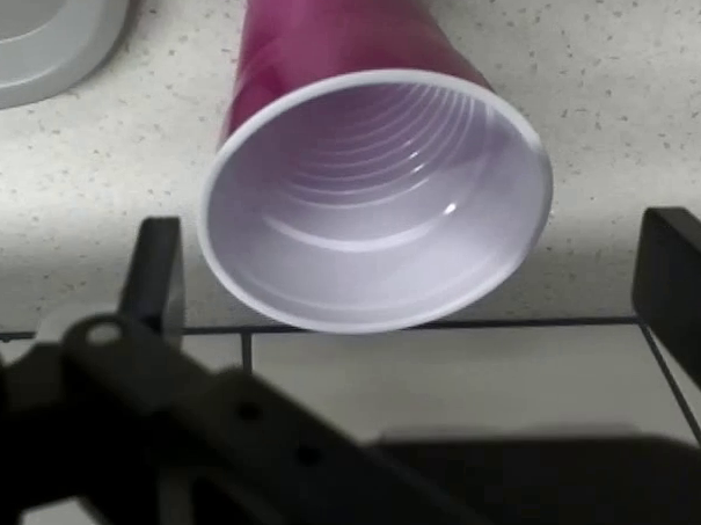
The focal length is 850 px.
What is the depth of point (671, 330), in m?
0.148
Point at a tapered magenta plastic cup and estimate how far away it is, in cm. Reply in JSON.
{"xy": [379, 176], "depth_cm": 27.3}
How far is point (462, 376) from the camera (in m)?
0.406
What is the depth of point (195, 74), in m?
0.332
